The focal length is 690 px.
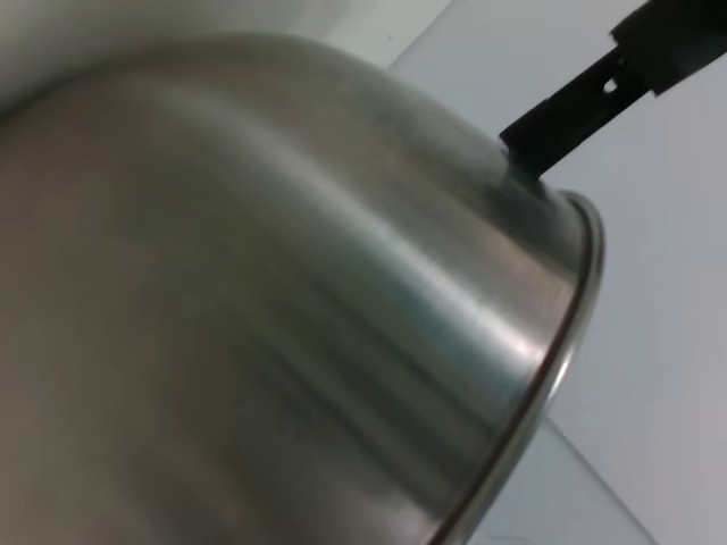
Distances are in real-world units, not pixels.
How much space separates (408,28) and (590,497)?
0.527m

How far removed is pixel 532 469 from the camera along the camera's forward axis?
0.734 meters

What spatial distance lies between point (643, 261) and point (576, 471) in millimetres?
245

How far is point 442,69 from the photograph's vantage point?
0.667m

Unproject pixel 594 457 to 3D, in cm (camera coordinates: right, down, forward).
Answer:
(24.6, 20.2, 76.5)

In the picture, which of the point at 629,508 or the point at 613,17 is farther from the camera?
the point at 629,508

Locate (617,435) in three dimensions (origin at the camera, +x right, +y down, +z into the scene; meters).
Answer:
(0.265, 0.174, 0.747)

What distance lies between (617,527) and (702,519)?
0.091 metres

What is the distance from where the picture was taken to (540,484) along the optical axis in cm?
73.1

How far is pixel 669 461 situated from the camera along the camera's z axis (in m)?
0.733

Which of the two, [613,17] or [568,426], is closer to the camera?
[613,17]

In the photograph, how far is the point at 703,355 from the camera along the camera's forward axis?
68.3 cm

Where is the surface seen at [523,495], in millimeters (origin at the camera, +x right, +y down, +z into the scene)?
(158, 231, 720)

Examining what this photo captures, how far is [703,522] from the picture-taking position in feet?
2.449

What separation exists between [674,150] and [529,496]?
0.373 m

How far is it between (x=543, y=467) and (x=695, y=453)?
15.5 centimetres

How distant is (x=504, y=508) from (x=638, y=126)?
0.395 metres

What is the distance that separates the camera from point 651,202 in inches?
25.41

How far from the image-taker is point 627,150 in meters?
0.635

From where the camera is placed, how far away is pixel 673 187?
2.077 ft
